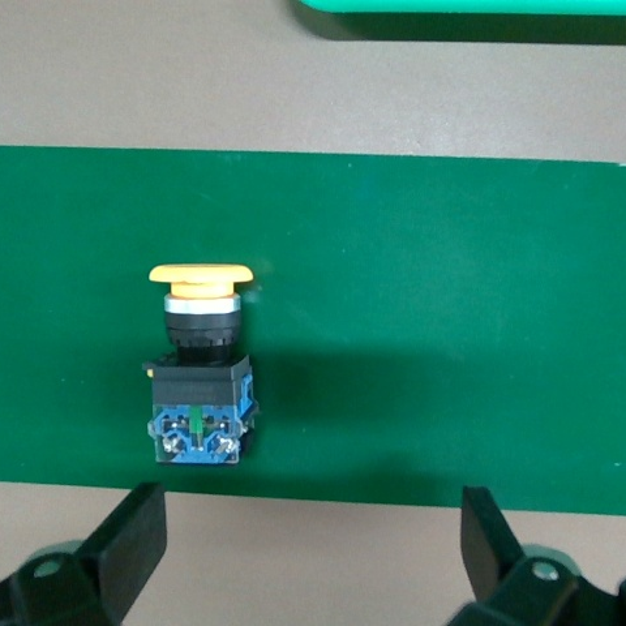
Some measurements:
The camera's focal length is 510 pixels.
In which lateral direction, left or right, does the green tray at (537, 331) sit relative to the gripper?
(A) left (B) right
(B) right
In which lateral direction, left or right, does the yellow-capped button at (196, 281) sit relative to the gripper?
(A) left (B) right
(A) left
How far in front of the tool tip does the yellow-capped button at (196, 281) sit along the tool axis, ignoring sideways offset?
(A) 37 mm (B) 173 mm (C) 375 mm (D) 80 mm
(A) 37 mm
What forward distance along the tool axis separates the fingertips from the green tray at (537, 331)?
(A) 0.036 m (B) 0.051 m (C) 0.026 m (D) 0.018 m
(B) 0.051 m
